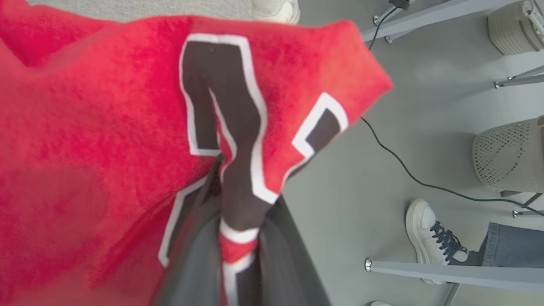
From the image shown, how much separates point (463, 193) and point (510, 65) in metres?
0.862

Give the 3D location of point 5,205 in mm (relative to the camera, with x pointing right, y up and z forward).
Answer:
(-123, -25, 118)

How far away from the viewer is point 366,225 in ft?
3.147

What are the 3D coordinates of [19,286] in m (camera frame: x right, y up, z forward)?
(-0.116, -0.063, 0.121)

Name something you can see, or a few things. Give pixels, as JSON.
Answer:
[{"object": "garment", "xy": [28, 158]}]

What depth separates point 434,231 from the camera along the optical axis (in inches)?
40.38

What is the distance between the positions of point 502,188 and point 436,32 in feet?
2.207

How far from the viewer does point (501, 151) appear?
46.99 inches

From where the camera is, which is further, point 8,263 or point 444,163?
point 444,163

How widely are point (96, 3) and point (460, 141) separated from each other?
143.0cm

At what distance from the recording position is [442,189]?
1189 millimetres

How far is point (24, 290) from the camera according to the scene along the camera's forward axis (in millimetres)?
122

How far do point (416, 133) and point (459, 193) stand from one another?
32.6 cm

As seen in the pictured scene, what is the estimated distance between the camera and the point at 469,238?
1.256 meters

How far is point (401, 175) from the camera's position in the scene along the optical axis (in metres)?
1.070

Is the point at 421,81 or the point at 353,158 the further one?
the point at 421,81

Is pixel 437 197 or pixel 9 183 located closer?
pixel 9 183

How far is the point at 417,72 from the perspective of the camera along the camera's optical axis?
1.178 metres
